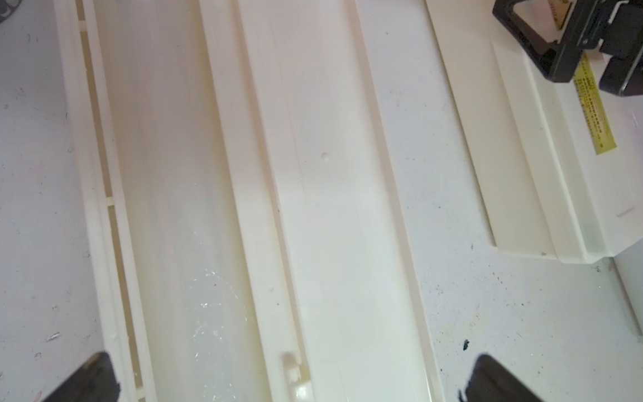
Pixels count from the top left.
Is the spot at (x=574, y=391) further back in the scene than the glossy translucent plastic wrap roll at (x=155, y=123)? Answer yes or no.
yes

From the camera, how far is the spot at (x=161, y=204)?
The z-distance from the camera to the spot at (x=161, y=204) is 0.180m.

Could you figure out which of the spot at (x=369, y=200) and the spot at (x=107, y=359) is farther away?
Between the spot at (x=369, y=200) and the spot at (x=107, y=359), the more distant from the lens is the spot at (x=369, y=200).

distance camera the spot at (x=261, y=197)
The z-distance from the camera to the spot at (x=261, y=197) is 0.199m.

